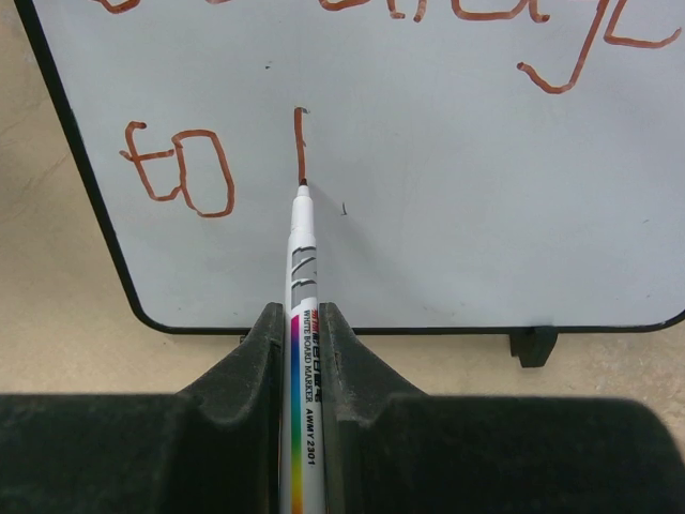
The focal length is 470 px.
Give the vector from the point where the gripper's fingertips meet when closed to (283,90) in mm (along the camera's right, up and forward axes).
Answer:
(-8, 77, 16)

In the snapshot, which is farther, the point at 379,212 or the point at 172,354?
the point at 172,354

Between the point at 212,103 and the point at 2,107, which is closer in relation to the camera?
the point at 212,103

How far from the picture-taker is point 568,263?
22.7 centimetres

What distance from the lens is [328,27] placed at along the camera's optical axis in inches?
5.99

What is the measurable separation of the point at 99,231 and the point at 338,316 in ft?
0.70

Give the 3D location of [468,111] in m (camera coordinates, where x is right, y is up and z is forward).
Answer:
(0.046, 0.053, 0.174)

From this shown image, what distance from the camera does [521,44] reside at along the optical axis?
160 mm

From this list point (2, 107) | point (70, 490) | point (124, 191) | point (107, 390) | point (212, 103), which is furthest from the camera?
point (2, 107)

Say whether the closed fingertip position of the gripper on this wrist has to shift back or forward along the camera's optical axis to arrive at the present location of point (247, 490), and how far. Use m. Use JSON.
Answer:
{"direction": "back", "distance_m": 0.090}

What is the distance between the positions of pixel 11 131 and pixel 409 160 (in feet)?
0.86

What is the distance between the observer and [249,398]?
0.237 ft

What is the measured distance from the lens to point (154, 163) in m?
0.18

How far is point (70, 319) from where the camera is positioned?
26.3 centimetres

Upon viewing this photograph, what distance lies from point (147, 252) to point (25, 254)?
11.7cm

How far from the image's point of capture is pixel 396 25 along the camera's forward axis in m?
0.15

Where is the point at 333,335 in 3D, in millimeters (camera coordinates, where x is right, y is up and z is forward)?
(-2, -19, 111)

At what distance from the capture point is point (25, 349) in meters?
0.26

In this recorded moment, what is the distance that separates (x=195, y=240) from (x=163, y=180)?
33 mm

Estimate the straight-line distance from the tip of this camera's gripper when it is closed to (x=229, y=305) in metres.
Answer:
0.10

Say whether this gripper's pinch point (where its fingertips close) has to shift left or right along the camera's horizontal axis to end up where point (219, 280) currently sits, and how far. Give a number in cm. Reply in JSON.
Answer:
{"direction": "left", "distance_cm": 4.7}

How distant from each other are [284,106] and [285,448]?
0.12m

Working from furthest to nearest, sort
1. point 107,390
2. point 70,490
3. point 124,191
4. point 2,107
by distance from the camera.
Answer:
point 2,107 → point 107,390 → point 124,191 → point 70,490

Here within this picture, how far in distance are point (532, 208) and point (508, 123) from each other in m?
0.04

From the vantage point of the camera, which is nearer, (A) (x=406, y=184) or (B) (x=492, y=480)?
(B) (x=492, y=480)

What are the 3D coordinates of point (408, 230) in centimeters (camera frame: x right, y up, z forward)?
(2.9, 1.2, 21.0)

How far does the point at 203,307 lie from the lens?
0.24 m
